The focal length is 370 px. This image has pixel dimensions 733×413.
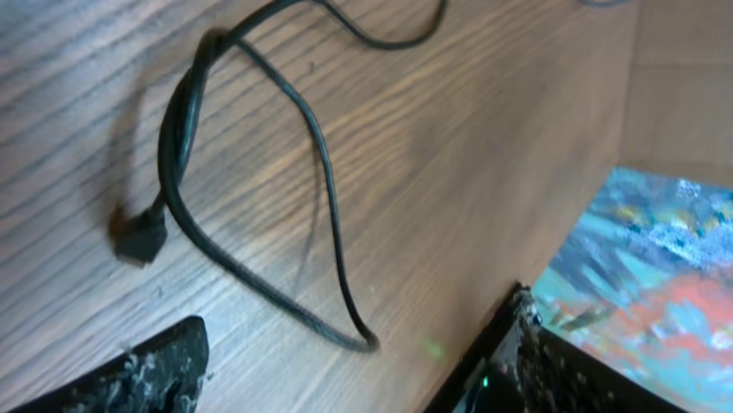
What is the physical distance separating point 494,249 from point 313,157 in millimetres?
292

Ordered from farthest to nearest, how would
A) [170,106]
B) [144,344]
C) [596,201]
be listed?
[596,201] → [170,106] → [144,344]

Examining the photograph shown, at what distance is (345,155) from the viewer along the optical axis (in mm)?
244

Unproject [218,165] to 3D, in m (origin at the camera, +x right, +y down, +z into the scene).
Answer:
(-0.076, -0.021, 0.188)

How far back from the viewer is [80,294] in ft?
0.531

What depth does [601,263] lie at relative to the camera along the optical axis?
93.6 centimetres

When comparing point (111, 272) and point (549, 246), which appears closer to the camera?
point (111, 272)

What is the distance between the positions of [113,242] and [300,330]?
13.5cm

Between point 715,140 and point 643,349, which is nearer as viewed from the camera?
point 715,140

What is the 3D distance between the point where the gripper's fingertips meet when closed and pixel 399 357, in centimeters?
28.8

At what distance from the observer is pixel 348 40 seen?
22.1 cm

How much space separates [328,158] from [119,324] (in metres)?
0.139

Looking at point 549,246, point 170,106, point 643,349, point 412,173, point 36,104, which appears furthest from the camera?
point 643,349

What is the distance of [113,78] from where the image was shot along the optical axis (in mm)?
149

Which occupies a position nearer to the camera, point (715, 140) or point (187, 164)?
point (187, 164)

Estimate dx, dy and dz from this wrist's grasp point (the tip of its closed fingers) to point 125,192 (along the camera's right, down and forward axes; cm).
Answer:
(-10.6, -4.0, 6.8)

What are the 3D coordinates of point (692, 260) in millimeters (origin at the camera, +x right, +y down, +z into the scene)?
(679, 113, 771)

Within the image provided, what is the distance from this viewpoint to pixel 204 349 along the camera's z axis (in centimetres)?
9.5

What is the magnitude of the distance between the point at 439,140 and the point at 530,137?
17.7cm

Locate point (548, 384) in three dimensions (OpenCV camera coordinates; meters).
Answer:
(0.040, 0.039, 0.081)

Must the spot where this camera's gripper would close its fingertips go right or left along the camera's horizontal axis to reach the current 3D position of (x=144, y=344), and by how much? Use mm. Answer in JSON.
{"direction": "left", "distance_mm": 44}

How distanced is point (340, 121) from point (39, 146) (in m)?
0.146

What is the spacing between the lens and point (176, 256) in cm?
18.6

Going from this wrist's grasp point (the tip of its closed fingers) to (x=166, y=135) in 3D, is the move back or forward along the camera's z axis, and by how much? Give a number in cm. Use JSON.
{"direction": "forward", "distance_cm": 6.8}

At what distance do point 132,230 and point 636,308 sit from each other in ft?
3.739

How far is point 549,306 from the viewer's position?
117.4 cm

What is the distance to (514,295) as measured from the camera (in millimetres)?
518
